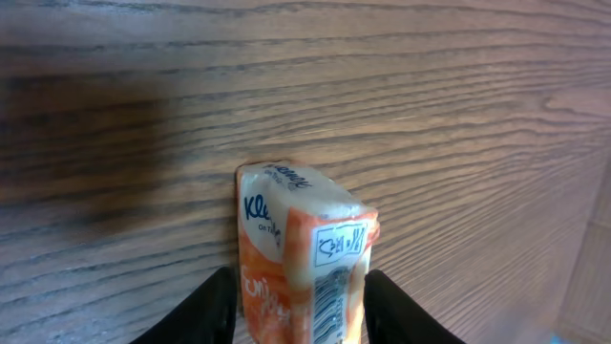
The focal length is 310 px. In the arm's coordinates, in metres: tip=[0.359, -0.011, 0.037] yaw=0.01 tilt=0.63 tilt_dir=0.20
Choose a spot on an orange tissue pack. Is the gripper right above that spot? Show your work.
Orange tissue pack: pixel (304, 240)
Where the gripper would land: (302, 284)
Error right in the picture ≈ -0.005 m
Error up in the picture ≈ 0.021 m
Picture right, in the arm's axes = (cos(yaw), sin(yaw)) = (cos(0.01), sin(0.01)) = (1.000, 0.010)
Picture up, in the arm's axes = (-sin(yaw), cos(yaw)) = (-0.010, 1.000)
Move = error right × picture right + error up × picture up = -0.005 × (1.000, 0.010) + 0.021 × (-0.010, 1.000) = (-0.005, 0.021) m
Target = tip + move = (0.359, -0.011) + (-0.005, 0.021) = (0.354, 0.010) m
Distance to move = √((-0.005)² + 0.021²) = 0.022 m
Lined up (within 0.02 m)? 0.022 ≥ 0.02, so no
